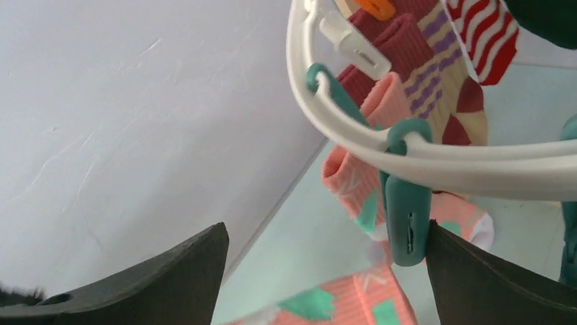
the teal clip at [400, 218] left/right of gripper ... right
